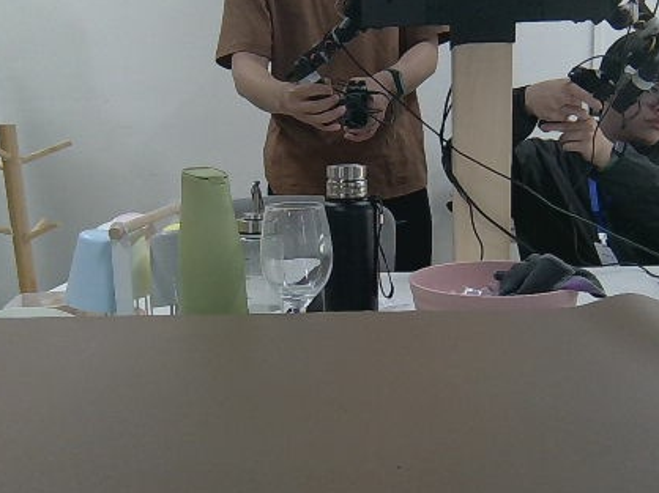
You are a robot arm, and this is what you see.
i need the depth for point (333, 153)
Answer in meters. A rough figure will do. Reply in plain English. In this image, the depth of point (333, 153) is roughly 1.75 m.
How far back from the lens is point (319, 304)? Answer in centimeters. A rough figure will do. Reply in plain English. The camera is separated from point (319, 304) by 95 cm.
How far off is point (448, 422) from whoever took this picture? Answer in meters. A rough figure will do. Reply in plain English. The range from the camera to point (448, 422) is 0.42 m.
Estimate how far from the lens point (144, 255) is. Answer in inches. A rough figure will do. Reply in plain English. Point (144, 255) sits 35 in from the camera.
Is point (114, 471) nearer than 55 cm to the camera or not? yes
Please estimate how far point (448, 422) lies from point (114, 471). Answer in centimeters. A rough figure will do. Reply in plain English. The 3D distance between point (448, 422) and point (114, 471) comes to 19 cm.
